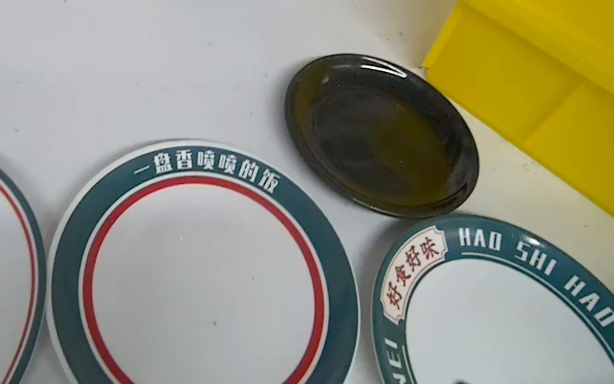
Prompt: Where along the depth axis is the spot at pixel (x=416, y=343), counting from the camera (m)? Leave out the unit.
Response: 0.341

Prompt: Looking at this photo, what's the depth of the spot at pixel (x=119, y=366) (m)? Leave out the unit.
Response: 0.265

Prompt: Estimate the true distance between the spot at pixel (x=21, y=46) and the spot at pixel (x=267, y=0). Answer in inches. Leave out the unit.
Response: 9.3

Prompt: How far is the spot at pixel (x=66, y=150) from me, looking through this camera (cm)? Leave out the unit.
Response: 32.6

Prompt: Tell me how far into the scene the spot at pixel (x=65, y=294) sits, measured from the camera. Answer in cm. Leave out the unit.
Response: 26.6

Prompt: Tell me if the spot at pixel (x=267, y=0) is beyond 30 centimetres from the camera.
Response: Yes

